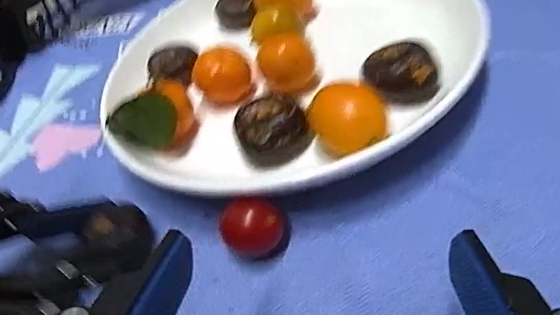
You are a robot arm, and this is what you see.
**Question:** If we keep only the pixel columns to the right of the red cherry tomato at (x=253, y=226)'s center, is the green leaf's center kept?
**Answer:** no

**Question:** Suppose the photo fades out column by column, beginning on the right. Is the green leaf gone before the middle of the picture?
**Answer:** no

